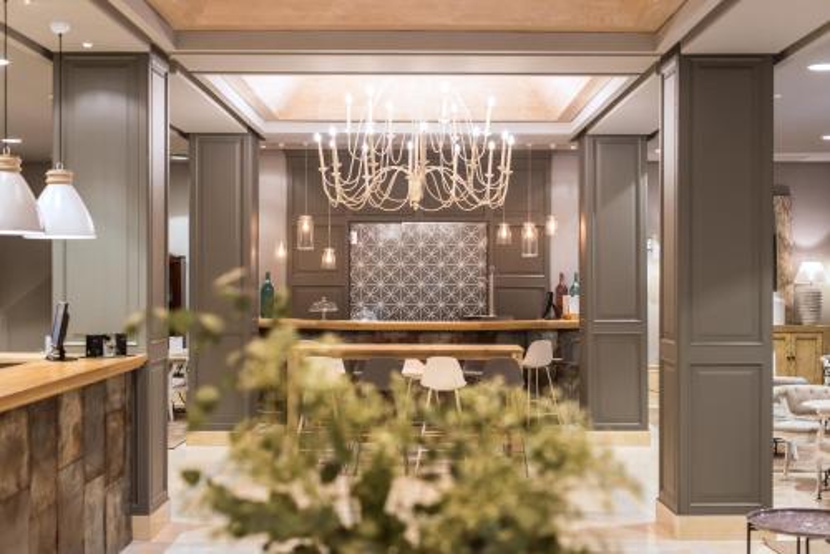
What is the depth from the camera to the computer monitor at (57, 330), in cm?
553.1
